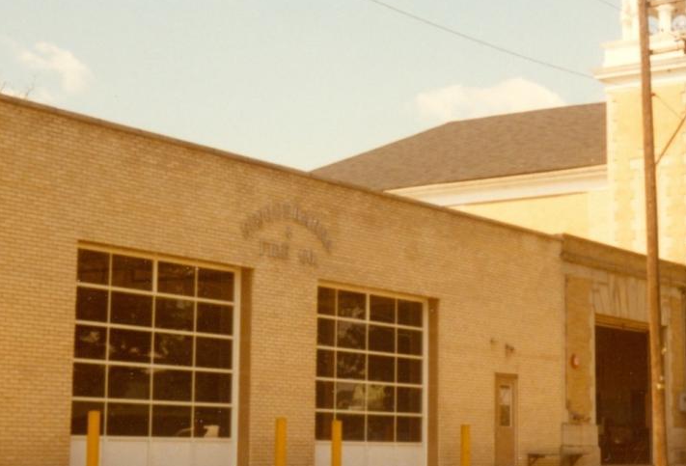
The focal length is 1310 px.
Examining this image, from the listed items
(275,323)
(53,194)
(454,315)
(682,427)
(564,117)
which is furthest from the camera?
(564,117)

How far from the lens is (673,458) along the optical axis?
36.3m

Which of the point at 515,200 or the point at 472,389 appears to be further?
the point at 515,200

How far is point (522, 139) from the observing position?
45.2 meters

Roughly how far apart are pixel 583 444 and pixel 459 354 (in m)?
5.74

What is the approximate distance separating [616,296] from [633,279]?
1175 millimetres

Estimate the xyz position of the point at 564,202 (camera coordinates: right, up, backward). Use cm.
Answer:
(703, 98, -4142)

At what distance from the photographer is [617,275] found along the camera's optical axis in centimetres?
3458

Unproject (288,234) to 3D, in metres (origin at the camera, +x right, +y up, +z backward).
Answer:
(-1.00, -0.04, -24.39)

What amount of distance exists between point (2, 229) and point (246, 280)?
5.38 m

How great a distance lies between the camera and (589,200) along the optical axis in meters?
40.7

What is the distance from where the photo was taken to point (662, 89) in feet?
127

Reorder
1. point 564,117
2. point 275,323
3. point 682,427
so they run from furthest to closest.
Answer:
point 564,117
point 682,427
point 275,323

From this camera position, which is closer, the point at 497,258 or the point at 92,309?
the point at 92,309

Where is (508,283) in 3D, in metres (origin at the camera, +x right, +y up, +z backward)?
(3.83, -1.16, -30.25)

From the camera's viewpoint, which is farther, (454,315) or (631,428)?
(631,428)

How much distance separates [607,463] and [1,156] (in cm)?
2328

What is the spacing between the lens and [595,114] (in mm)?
45479

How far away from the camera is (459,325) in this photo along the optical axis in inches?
1126

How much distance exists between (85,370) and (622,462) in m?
21.2

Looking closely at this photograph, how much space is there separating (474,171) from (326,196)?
18716mm

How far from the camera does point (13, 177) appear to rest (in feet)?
64.3

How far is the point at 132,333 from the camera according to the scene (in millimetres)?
21632
